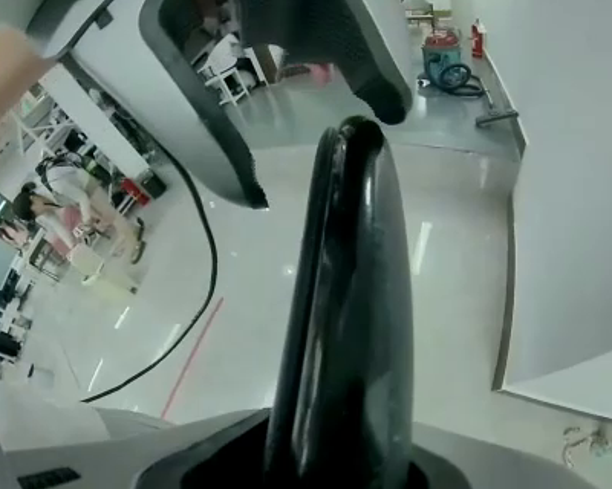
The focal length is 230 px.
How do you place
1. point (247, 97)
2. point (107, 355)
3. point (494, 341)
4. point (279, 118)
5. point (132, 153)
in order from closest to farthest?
point (494, 341) → point (107, 355) → point (279, 118) → point (132, 153) → point (247, 97)

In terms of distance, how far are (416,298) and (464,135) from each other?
101.5 centimetres

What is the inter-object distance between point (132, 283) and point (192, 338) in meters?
0.96

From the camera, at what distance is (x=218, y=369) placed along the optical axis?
3.511 ft

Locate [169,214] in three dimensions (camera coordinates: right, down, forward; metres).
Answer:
(-1.453, -0.368, 2.313)

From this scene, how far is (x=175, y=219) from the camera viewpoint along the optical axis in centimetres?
219.4

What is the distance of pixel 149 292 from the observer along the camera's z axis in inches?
65.14

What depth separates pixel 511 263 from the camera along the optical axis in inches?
35.10

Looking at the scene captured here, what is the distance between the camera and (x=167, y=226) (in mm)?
2165

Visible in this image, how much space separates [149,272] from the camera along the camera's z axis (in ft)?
5.96

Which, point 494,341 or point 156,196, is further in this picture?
point 156,196

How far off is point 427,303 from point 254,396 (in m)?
0.93

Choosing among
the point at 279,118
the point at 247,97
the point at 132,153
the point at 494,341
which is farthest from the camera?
the point at 247,97

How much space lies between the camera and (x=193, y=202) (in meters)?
2.24

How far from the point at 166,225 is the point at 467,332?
260.1 cm

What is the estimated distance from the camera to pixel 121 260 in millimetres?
2165

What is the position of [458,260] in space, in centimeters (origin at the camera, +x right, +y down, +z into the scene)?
(75.5, 5.1, 103.8)

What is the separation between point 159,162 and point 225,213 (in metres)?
1.59

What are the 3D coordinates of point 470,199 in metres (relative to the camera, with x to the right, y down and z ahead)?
(0.969, -0.308, 1.241)

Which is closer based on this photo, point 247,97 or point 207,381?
point 207,381

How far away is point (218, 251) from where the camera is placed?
1.64 m

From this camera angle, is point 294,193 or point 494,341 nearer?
point 494,341

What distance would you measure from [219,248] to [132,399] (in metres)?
1.24
